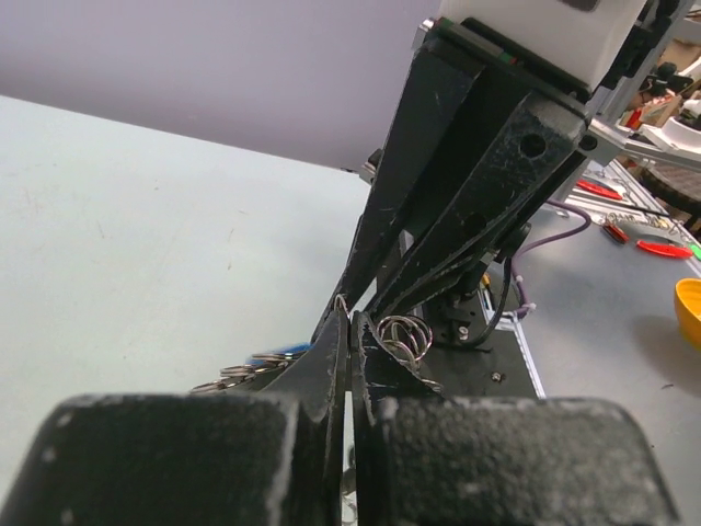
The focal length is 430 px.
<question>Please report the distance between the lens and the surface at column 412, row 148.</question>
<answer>0.152 m.</answer>
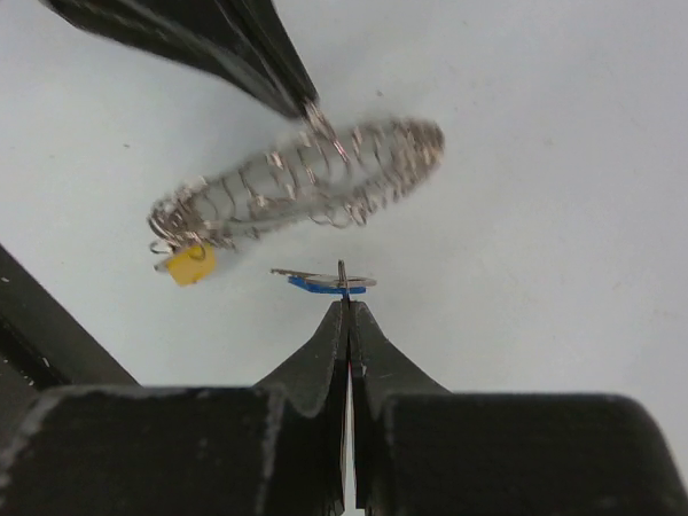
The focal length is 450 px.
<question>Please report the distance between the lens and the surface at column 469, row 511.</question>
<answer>0.029 m.</answer>
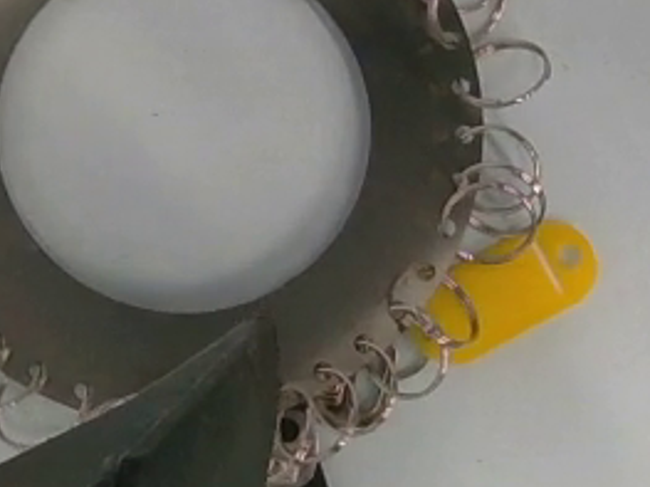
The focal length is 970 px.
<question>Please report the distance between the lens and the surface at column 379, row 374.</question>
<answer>0.235 m.</answer>
